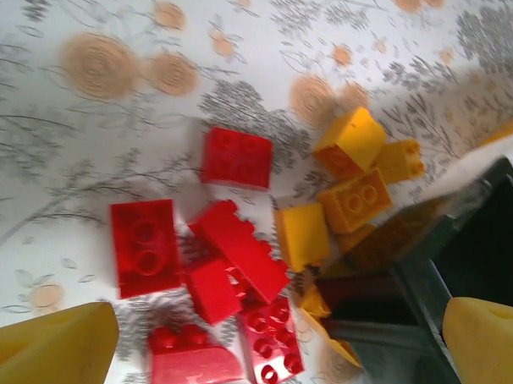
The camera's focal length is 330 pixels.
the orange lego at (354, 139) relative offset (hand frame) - right 5 cm; up 1 cm; forward 16 cm
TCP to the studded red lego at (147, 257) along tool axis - 7 cm
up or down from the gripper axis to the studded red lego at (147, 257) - down
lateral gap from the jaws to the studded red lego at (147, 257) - left 7 cm
